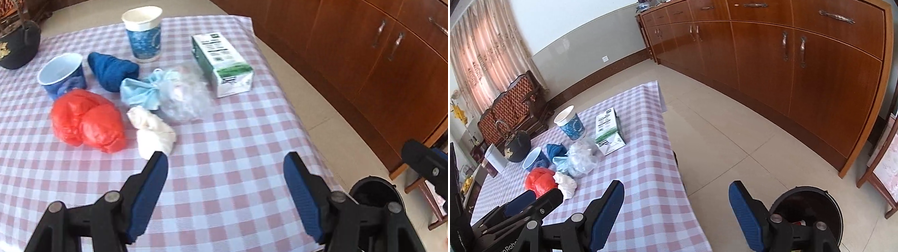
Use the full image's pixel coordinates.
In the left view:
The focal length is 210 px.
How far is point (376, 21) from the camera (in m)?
0.623
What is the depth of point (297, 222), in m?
0.178
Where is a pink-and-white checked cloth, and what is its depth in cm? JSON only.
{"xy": [229, 176], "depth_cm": 21.5}
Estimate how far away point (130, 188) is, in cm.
7.8
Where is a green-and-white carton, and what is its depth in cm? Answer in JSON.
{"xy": [223, 64], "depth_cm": 29.0}
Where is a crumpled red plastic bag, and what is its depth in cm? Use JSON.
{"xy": [87, 121], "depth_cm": 19.3}
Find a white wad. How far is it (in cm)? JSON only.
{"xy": [154, 133], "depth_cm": 21.0}
